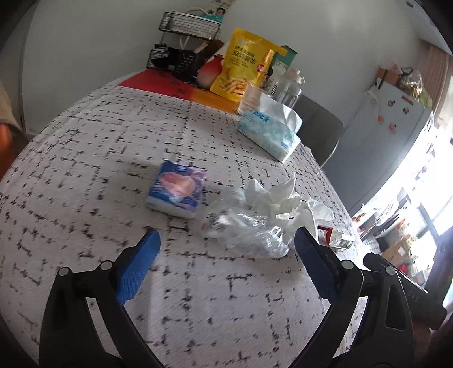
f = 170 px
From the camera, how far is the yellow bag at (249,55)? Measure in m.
0.523 metres
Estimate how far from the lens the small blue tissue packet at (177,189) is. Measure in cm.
18.1 centimetres
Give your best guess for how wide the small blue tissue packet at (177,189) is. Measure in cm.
5.4 centimetres
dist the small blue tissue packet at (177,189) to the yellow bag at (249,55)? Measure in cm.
60.5 centimetres
